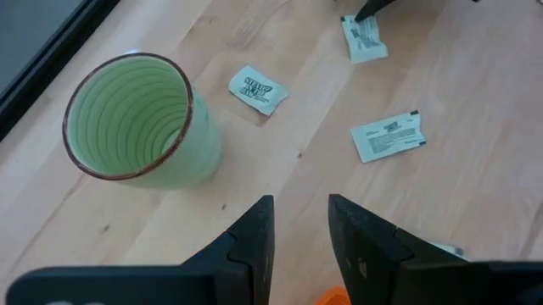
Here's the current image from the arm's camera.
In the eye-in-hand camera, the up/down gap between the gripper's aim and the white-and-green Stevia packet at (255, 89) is 0.023 m up.
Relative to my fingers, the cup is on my left.
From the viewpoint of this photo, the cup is 0.238 m away.
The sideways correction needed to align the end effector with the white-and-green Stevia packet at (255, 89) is 0.029 m left.
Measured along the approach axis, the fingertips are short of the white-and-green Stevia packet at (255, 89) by 0.189 m.
